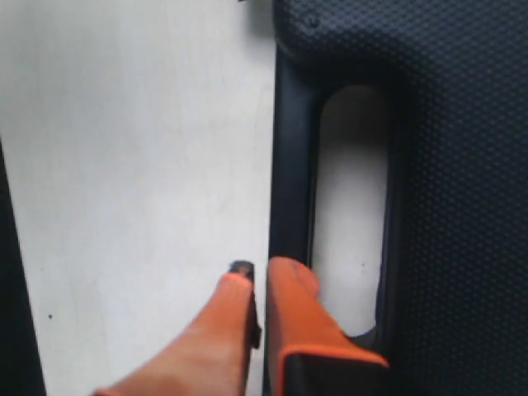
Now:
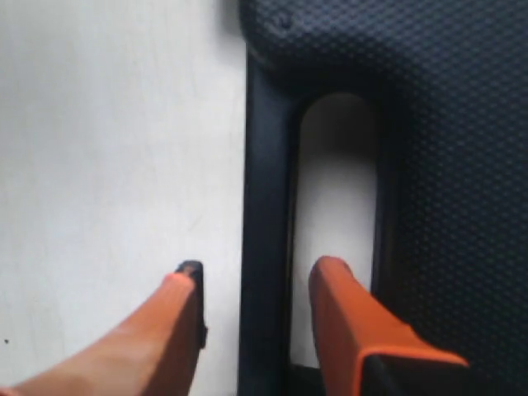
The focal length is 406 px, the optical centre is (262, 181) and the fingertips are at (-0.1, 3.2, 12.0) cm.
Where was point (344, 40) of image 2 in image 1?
[363, 36]
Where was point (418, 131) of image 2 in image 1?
[424, 114]
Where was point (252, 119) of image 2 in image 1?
[278, 107]
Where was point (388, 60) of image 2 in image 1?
[400, 53]
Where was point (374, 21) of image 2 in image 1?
[389, 20]
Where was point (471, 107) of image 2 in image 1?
[469, 92]
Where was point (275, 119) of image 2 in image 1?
[299, 109]
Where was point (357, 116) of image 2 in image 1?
[372, 108]
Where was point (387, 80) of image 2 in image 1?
[398, 70]
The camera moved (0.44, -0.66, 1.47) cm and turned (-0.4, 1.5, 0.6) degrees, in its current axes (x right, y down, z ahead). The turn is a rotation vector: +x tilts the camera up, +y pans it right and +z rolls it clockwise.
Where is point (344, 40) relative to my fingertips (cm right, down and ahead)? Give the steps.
In image 1: (363, 36)
Lens distortion: small
With the camera's turn undone = (363, 36) rotated by (0.4, -1.5, -0.6) degrees = (350, 33)
Shift in y = 33 - 40 = -7 px, too small to triangulate
Estimated depth ~ 10.7 cm
Right of the camera = (x - centre x) * depth / focal length = (344 - 262) * 10.7 / 406 = 2.2 cm
Down from the camera = (y - centre y) * depth / focal length = (40 - 181) * 10.7 / 406 = -3.7 cm
Offset = (right, down, depth) - fingertips = (2.2, -3.7, 10.7) - (-0.1, 3.2, 12.0) = (2.3, -6.9, -1.3) cm
If I closed now, would that point be between the fingertips? no
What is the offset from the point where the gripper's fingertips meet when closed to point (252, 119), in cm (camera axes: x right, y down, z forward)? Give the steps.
In image 1: (278, 107)
Lens distortion: small
With the camera's turn undone = (278, 107) rotated by (0.4, -1.5, -0.6) degrees = (267, 104)
Shift in x = 267 - 252 = 15 px
Pixels from centre = 267 - 262 = 5 px
Depth = (focal length * move right - pixels from centre * move ahead) / shift = (406 * 0.44 - 5 * 1.47) / 15 = (178.64 - 7.35) / 15 = 171.29 / 15 = 11.4 cm
Right of the camera = (x - centre x) * depth / focal length = (252 - 262) * 11.4 / 406 = -0.3 cm
Down from the camera = (y - centre y) * depth / focal length = (119 - 181) * 11.4 / 406 = -1.7 cm
Offset = (right, down, depth) - fingertips = (-0.3, -1.7, 11.4) - (-0.1, 3.2, 12.0) = (-0.2, -4.9, -0.6) cm
If I closed now, would that point be between the fingertips? no
